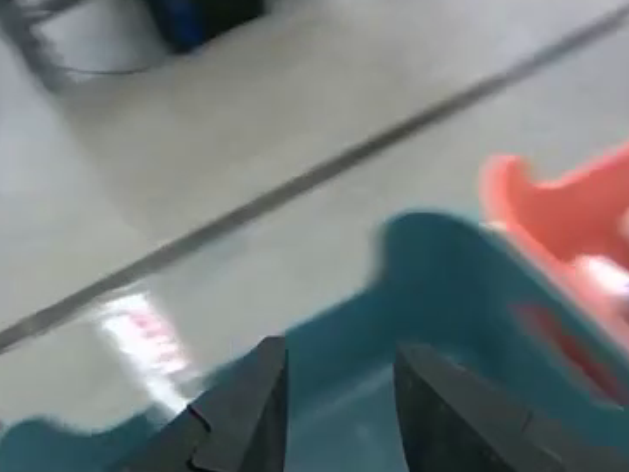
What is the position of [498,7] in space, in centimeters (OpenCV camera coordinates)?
(62.7, -77.9, 197.9)

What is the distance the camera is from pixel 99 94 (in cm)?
233.7

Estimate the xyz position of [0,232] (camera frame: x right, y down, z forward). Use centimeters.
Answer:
(-107.7, -1.2, 186.7)

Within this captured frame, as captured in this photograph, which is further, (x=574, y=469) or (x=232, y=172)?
(x=232, y=172)

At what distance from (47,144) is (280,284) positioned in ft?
4.389

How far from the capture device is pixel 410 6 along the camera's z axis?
2144 millimetres

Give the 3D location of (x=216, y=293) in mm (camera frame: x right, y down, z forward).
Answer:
(-254, 148, 1437)

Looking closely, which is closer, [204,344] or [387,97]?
[204,344]

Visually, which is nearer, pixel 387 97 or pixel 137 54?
pixel 387 97

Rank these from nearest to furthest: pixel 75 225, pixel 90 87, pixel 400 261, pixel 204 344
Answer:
pixel 400 261 < pixel 204 344 < pixel 75 225 < pixel 90 87

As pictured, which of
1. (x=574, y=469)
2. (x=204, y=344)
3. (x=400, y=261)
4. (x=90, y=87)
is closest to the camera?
(x=574, y=469)

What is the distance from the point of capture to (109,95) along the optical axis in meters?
2.303

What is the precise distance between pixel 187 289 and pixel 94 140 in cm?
94.2

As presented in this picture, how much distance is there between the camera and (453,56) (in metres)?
1.863

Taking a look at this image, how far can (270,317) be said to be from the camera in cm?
134.0

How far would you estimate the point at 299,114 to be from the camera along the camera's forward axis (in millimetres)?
1866

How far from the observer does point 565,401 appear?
0.629ft

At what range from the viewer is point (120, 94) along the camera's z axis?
227.6 centimetres

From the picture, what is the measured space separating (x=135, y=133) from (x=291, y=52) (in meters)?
0.657

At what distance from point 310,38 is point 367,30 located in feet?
0.725

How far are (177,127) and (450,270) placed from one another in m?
1.919

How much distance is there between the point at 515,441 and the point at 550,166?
149.1 cm

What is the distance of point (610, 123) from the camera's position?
1.481 metres
